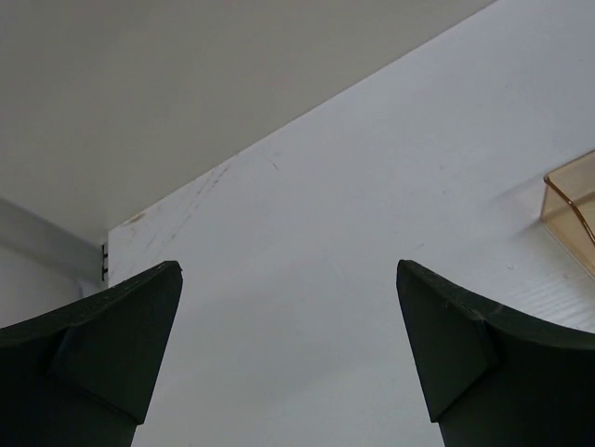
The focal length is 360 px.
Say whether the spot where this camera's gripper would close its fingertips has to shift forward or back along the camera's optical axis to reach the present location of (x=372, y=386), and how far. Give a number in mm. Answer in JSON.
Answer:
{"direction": "forward", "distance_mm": 172}

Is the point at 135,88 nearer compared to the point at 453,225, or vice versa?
the point at 453,225

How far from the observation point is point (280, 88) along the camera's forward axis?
483 millimetres

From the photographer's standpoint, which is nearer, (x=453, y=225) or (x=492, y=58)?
(x=453, y=225)

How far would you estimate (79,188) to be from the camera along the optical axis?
500 mm

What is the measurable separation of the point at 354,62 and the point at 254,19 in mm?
152

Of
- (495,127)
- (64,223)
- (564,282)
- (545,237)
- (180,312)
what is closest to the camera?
(564,282)

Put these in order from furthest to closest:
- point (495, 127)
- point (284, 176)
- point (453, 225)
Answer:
point (284, 176)
point (495, 127)
point (453, 225)

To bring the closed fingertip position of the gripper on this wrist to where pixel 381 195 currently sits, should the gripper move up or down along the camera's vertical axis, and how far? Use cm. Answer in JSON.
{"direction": "up", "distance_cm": 5.4}

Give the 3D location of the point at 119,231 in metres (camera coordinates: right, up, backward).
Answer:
(-0.284, -0.004, -0.568)

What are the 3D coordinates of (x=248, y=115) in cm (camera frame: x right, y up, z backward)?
(-7.1, 15.6, -49.9)

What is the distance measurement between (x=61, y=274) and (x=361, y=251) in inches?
20.12

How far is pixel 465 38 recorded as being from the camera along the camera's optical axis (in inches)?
18.88

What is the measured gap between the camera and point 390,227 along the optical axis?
0.390m

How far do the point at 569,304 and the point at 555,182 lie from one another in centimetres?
10.0

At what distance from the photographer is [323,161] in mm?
471

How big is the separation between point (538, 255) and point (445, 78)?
10.12 inches

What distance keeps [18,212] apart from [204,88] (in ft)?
1.190

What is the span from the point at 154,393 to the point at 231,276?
15.4cm

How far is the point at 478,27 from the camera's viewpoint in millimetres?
480

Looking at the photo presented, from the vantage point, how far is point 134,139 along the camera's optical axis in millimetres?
470

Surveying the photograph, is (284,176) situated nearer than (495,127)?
No

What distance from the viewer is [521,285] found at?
314mm

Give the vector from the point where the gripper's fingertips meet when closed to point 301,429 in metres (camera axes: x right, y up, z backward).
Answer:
(0.007, -0.165, -0.177)

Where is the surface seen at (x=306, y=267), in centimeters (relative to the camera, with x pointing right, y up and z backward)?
(0.7, -4.3, -40.6)

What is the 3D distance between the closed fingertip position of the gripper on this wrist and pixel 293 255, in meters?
0.272

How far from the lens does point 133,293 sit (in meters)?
0.110
